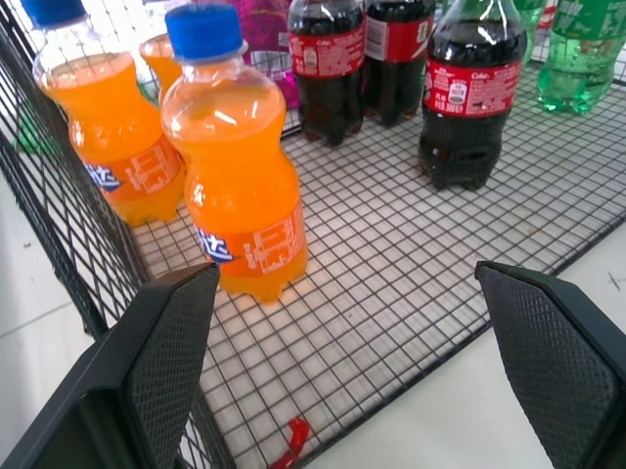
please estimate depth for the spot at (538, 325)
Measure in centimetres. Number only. 7.6
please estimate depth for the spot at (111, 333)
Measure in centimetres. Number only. 6.8
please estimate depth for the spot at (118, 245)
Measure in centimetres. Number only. 27.9
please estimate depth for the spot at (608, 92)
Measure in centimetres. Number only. 39.8
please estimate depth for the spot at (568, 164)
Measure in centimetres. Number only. 31.8
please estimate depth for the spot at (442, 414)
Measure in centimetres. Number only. 18.9
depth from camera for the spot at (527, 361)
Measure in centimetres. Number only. 8.0
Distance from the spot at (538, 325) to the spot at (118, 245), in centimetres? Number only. 27.5
